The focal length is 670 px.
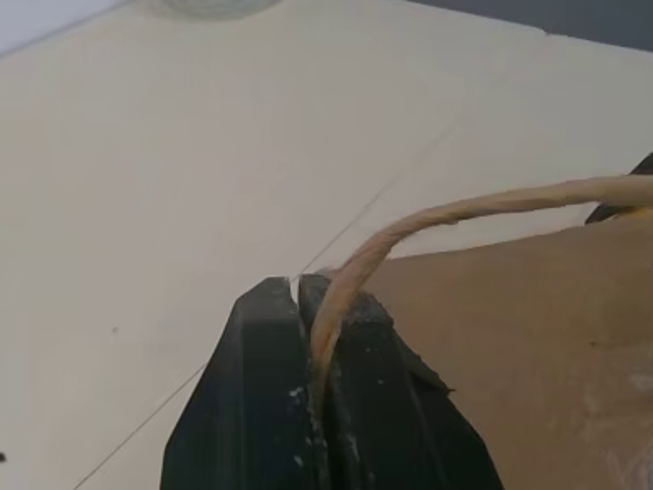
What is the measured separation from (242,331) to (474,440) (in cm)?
2.6

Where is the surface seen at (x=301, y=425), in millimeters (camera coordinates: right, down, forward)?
(-2, 17, 63)

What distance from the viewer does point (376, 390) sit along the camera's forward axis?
68 millimetres

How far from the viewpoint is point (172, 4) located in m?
0.70

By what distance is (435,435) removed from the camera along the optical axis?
0.07 metres

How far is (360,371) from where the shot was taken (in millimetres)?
69

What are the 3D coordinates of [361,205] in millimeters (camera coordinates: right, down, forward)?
(21, -25, 427)

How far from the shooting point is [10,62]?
58.3 centimetres

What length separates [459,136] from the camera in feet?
1.63

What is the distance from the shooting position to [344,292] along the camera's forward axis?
0.08m

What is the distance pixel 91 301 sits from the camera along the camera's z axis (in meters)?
0.34

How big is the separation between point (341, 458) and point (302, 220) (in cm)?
35.4

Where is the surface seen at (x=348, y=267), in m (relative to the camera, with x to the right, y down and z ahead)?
(0.003, 0.003, 0.085)

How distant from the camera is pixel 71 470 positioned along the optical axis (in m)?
0.27
